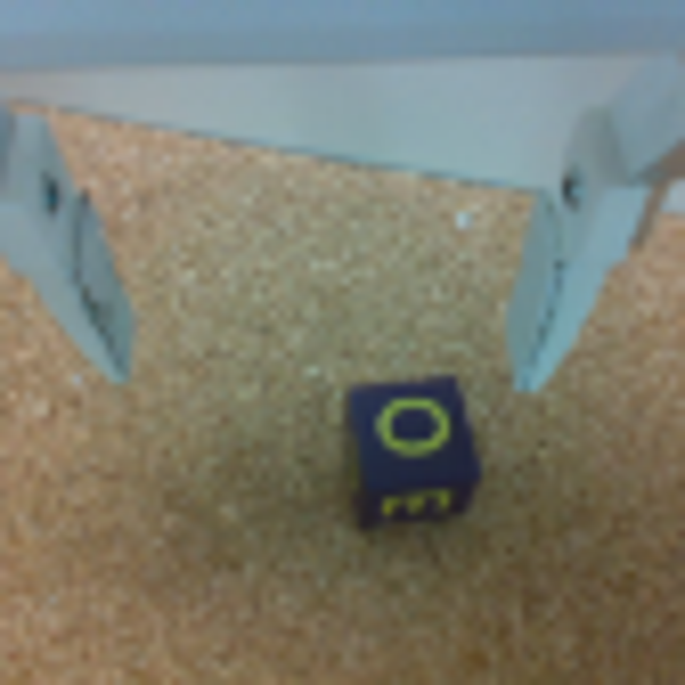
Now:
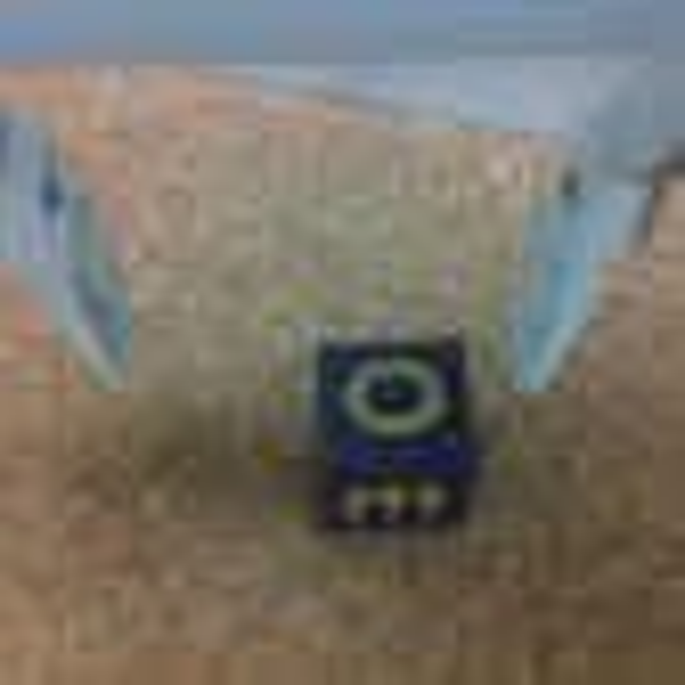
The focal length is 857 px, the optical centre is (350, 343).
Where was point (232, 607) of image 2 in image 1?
[298, 590]
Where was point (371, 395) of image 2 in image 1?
[396, 427]
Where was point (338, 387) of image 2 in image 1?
[370, 422]
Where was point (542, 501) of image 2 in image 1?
[520, 491]
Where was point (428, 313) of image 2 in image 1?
[419, 345]
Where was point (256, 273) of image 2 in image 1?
[277, 318]
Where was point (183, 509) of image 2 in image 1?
[249, 518]
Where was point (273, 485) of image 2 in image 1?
[316, 493]
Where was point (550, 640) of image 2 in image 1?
[534, 595]
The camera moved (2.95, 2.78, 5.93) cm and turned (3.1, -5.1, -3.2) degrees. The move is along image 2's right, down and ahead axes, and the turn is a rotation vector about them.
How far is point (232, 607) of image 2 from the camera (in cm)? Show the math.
In image 1: (298, 590)
Lens distortion: small
Corrected for the turn = (298, 590) rotated by (-3.1, 5.1, 3.2) degrees = (359, 639)
Parallax in x = 359 − 232 = 127 px
Pixels from centre = 359 − 350 = 9 px
Depth = (focal length × move right − pixels from centre × move ahead) / parallax = (857 × 2.95 − 9 × 5.93) / 127 = (2528.15 − 53.37) / 127 = 2474.78 / 127 = 19.5 cm
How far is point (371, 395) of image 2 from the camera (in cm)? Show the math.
In image 1: (396, 427)
Lens distortion: small
Corrected for the turn = (396, 427) rotated by (-3.1, 5.1, 3.2) degrees = (467, 480)
Parallax in x = 467 − 371 = 96 px
Pixels from centre = 467 − 350 = 117 px
Depth = (focal length × move right − pixels from centre × move ahead) / parallax = (857 × 2.95 − 117 × 5.93) / 96 = (2528.15 − 693.81) / 96 = 1834.34 / 96 = 19.1 cm
